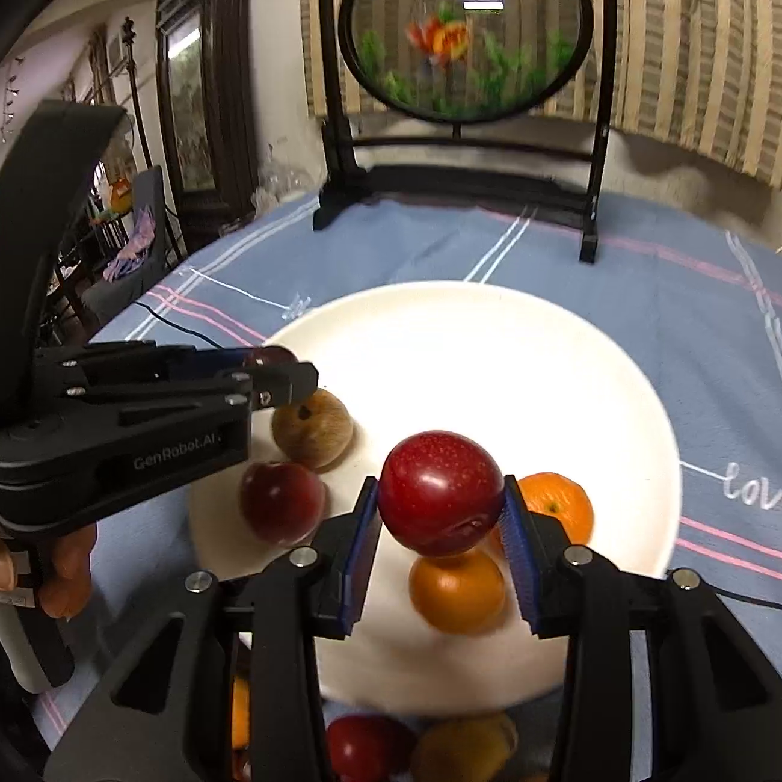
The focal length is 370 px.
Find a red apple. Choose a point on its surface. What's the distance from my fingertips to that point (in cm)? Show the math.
Where the fingertips would meet: at (445, 494), depth: about 12.9 cm
Red apple: at (439, 487), depth: about 9.8 cm
Ahead = object depth - fingertip depth = 9.8 - 12.9 = -3.1 cm
Right of the fingertips: about -0.2 cm
Down from the fingertips: about -1.1 cm
Distance = sqrt(ahead^2 + right^2 + down^2) = sqrt((-3.1)^2 + (-0.2)^2 + (-1.1)^2) = 3.3 cm
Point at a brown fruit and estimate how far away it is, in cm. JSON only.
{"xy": [312, 430], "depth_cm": 17.6}
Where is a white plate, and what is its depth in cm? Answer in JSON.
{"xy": [502, 367], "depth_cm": 23.5}
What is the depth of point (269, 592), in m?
0.061
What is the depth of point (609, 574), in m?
0.067
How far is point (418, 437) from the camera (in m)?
0.112
